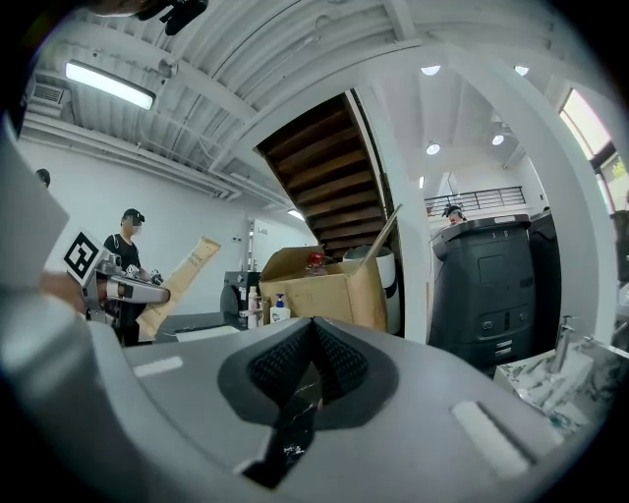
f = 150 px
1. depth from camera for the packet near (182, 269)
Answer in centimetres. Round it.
approximately 22 cm
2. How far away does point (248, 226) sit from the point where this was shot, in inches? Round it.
approximately 117 in
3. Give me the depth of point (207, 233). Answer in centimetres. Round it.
approximately 230 cm
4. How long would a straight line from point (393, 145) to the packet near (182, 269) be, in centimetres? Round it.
approximately 103 cm
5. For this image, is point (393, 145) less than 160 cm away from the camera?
yes
